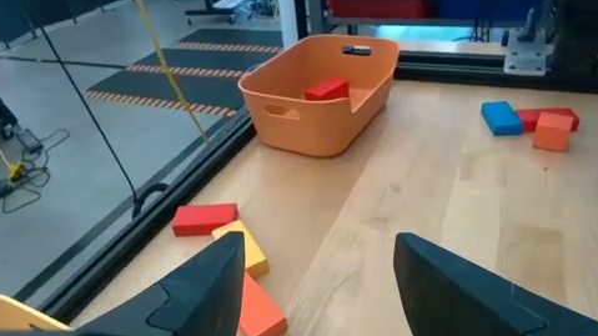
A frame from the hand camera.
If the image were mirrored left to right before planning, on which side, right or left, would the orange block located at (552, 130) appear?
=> left
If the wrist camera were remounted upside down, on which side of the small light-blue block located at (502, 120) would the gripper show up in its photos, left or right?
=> right
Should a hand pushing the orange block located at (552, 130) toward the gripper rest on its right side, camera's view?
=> yes
